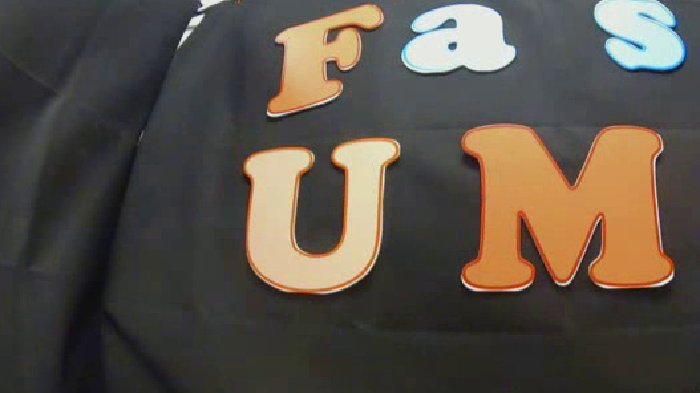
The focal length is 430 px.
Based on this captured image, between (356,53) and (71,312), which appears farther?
(356,53)

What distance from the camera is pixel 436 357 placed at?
636 millimetres

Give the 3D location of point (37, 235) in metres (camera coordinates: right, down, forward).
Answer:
(-0.565, 0.067, 0.610)

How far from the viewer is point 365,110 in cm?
85.2

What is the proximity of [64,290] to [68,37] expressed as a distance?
582 millimetres

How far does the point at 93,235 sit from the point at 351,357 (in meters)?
0.59

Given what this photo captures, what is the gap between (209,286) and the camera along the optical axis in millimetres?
817

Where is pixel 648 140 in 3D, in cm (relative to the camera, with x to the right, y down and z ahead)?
(53.0, -12.6, 62.0)

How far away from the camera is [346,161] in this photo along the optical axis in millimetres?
816

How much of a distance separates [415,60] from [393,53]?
0.06 metres

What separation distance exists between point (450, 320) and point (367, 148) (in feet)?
1.29

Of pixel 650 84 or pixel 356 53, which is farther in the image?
pixel 356 53

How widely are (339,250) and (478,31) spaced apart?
0.61 m

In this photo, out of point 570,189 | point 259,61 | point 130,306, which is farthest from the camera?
point 259,61

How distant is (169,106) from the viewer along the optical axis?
1.00 m

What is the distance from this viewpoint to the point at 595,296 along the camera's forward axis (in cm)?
57.4

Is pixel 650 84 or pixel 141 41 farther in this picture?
pixel 141 41

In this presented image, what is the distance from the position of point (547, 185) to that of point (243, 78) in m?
0.78

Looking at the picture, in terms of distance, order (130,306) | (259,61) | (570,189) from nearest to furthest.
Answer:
(570,189) < (130,306) < (259,61)

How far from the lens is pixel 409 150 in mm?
781

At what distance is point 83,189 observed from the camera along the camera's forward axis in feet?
2.44

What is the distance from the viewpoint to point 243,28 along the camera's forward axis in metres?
1.10

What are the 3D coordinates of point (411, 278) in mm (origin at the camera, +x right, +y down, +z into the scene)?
(102, 156, 695)
